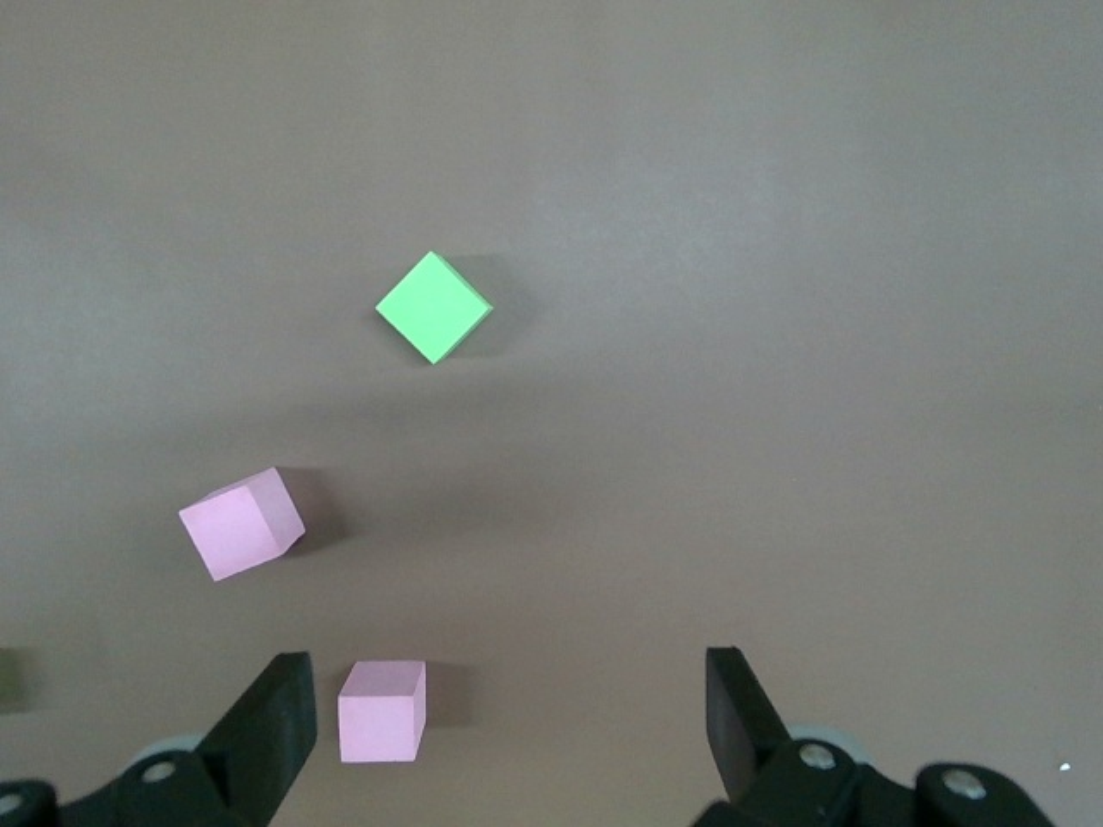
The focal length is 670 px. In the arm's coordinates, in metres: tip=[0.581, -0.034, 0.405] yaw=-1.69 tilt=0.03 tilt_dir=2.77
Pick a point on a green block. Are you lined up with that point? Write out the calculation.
Green block: pixel (435, 309)
Where the gripper would land: (542, 415)
Offset right in the picture ≈ -0.078 m
Offset up in the picture ≈ 0.089 m
Picture right, in the arm's axes = (cos(yaw), sin(yaw)) = (cos(-1.69), sin(-1.69)) = (-0.119, -0.993)
Picture up, in the arm's axes = (-sin(yaw), cos(yaw)) = (0.993, -0.119)
Move = offset right × picture right + offset up × picture up = -0.078 × (-0.119, -0.993) + 0.089 × (0.993, -0.119) = (0.098, 0.067) m
New position = tip + move = (0.581, -0.034) + (0.098, 0.067) = (0.679, 0.033) m
Distance to move = √(0.098² + 0.067²) = 0.119 m
Lined up (within 0.02 m)? 0.119 ≥ 0.02, so no
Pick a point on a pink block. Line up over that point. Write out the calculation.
Pink block: pixel (243, 524)
Where the gripper would land: (542, 415)
Offset right in the picture ≈ -0.232 m
Offset up in the picture ≈ -0.074 m
Picture right, in the arm's axes = (cos(yaw), sin(yaw)) = (cos(-1.69), sin(-1.69)) = (-0.119, -0.993)
Picture up, in the arm's axes = (-sin(yaw), cos(yaw)) = (0.993, -0.119)
Move = offset right × picture right + offset up × picture up = -0.232 × (-0.119, -0.993) + (-0.074) × (0.993, -0.119) = (-0.046, 0.239) m
New position = tip + move = (0.581, -0.034) + (-0.046, 0.239) = (0.535, 0.205) m
Distance to move = √((-0.046)² + 0.239²) = 0.243 m
Lined up already (within 0.02 m)? 0.243 ≥ 0.02, so no
